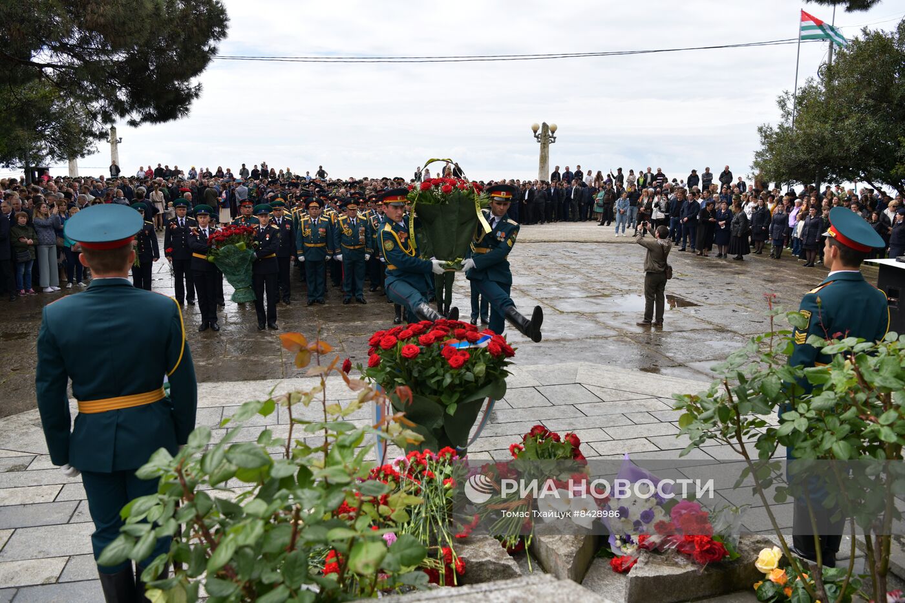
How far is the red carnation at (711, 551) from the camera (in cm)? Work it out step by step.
Edges: (692, 553), (729, 553)
Real span ~ 17.8 cm
Apparent span = 729 - 692 = 37 px
Focal length ~ 750 px
Depth = focal length * real span / apparent span = 750 * 17.8 / 37 = 360.8 cm
